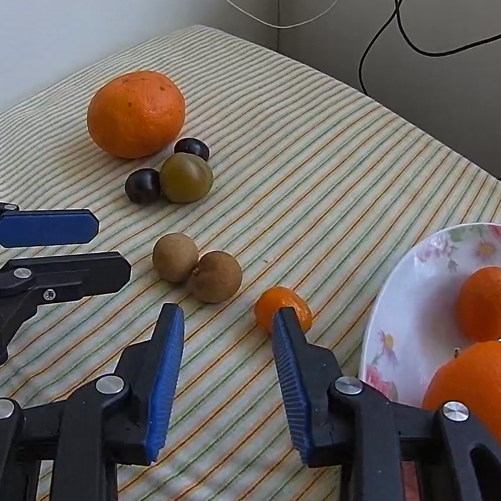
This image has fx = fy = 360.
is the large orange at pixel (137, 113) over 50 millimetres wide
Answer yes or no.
Yes.
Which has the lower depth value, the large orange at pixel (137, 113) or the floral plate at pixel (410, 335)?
The floral plate.
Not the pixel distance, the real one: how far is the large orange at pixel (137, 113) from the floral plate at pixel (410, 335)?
0.211 metres.
